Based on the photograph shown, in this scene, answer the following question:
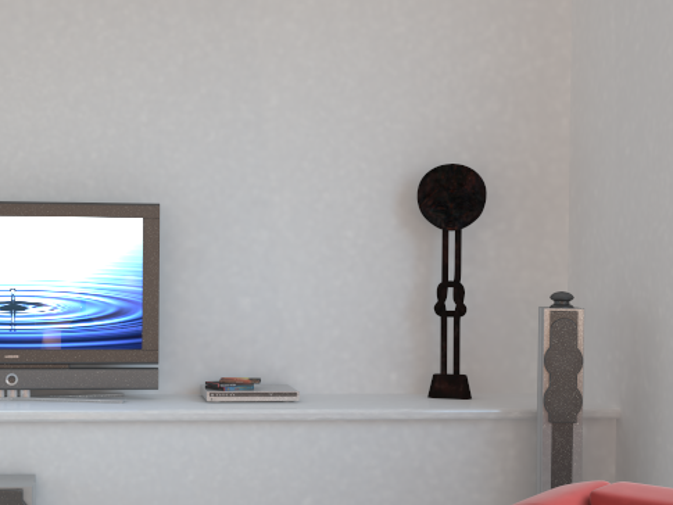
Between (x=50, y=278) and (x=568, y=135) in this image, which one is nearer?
(x=50, y=278)

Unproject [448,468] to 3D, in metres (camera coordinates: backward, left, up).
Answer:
(-5.60, -0.50, -0.98)

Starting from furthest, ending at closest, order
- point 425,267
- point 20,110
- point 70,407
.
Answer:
1. point 425,267
2. point 20,110
3. point 70,407

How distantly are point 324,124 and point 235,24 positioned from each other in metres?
0.65

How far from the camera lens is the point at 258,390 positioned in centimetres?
570

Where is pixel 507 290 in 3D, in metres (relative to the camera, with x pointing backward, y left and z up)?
(-6.28, -0.85, -0.19)

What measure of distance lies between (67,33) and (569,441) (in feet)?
9.82

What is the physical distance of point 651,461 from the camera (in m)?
5.39

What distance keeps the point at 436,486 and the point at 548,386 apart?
699mm

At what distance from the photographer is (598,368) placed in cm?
595

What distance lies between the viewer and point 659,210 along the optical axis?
5.36 m

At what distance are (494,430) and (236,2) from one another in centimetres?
239

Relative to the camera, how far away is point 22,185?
229 inches

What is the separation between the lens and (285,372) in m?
6.06

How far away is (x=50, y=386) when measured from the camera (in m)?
5.59

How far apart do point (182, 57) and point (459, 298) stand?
5.83 feet

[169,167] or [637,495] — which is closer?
[637,495]

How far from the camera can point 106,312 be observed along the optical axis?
222 inches

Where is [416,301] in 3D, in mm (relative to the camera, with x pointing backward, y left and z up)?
(-6189, -397, -247)

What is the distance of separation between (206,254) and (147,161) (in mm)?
533

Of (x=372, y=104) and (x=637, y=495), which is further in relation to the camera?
(x=372, y=104)

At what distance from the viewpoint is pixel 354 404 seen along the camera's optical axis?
223 inches

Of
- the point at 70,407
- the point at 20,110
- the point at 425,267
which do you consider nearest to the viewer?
the point at 70,407
